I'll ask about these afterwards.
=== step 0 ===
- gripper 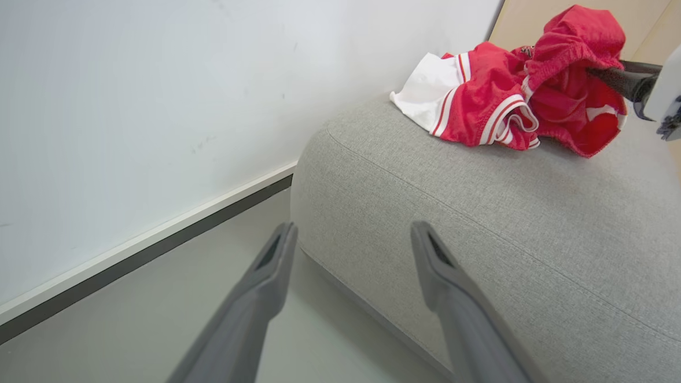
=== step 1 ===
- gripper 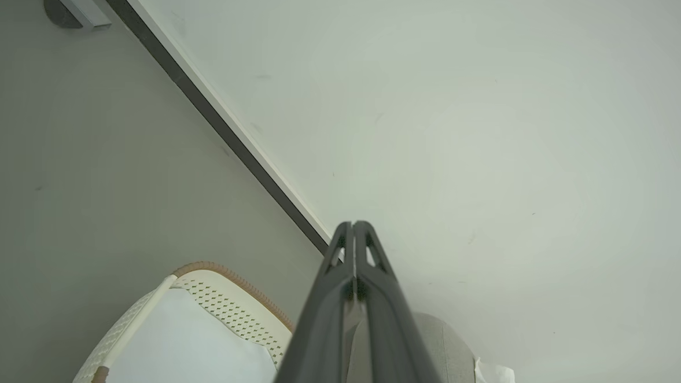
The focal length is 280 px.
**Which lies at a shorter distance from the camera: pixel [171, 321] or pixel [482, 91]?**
Pixel [171, 321]

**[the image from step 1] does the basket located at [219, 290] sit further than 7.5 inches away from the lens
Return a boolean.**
True

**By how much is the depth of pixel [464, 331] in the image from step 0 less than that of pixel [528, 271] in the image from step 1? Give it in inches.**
28.7 inches

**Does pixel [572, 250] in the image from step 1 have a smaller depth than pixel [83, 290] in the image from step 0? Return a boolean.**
False

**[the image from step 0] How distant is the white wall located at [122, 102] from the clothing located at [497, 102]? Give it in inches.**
Approximately 19.7 inches

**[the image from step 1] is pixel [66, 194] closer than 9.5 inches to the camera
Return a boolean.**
False

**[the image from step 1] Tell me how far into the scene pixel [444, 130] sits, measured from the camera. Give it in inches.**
Approximately 24.8 inches

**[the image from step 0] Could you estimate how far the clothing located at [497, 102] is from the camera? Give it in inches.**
Approximately 13.0 inches

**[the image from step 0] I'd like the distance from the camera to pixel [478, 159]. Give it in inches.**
Approximately 14.0 inches

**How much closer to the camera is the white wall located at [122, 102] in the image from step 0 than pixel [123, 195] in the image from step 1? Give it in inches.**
3.2 inches

